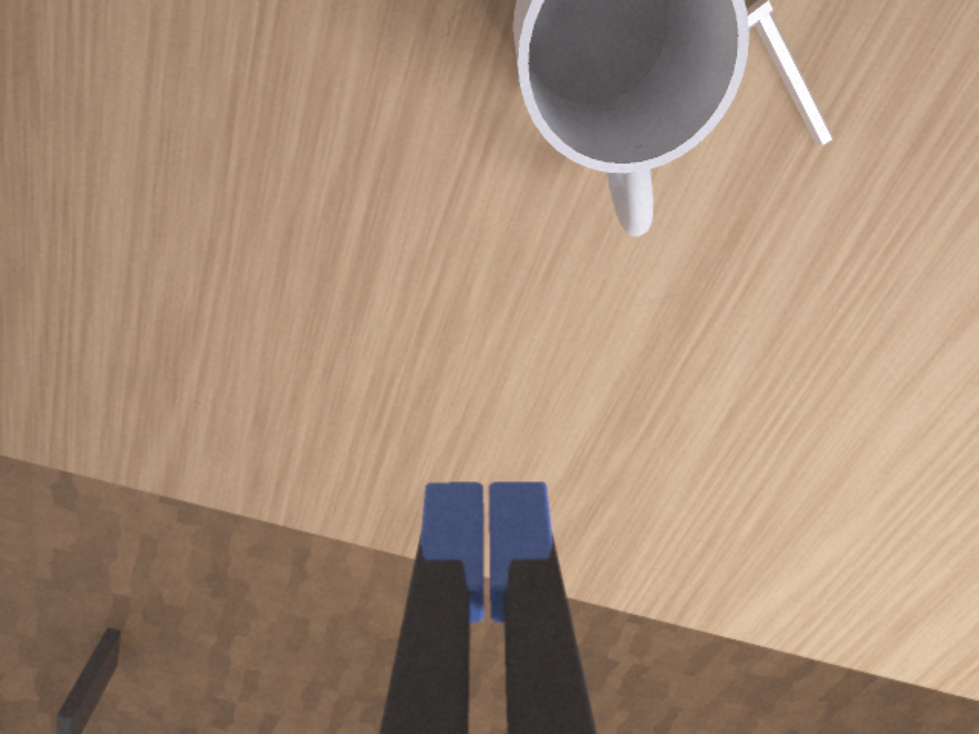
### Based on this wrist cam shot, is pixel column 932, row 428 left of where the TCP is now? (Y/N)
N

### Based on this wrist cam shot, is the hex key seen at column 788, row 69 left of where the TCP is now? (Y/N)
N

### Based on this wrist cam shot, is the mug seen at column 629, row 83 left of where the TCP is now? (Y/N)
N

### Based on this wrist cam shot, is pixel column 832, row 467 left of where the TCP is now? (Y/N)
N

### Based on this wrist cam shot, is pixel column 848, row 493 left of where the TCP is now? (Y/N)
N

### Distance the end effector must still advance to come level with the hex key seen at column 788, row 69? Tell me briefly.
0.231 m more.

